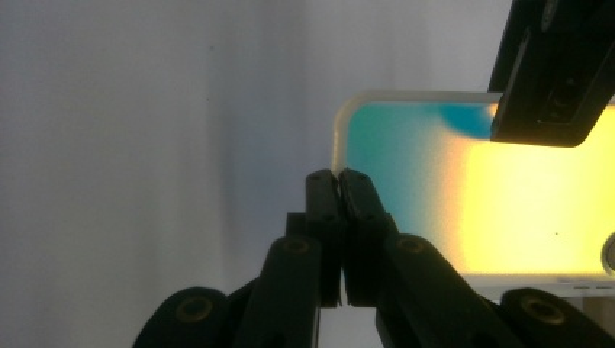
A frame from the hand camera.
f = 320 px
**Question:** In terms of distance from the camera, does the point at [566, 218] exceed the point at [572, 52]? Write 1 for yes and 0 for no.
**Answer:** 1

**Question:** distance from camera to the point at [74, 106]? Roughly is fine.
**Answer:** Depth: 12 centimeters.

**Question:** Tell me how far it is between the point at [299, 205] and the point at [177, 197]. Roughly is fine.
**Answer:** About 6 centimeters apart.

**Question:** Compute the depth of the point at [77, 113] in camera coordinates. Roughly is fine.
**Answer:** Approximately 12 centimeters.

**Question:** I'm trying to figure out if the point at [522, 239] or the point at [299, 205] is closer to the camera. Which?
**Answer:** The point at [522, 239] is closer.

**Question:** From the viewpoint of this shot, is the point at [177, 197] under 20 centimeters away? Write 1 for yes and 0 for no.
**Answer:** 1

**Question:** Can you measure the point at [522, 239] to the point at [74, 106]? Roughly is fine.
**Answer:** My estimate is 18 centimeters.

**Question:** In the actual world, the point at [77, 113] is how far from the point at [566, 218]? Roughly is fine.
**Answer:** The distance is about 19 centimeters.

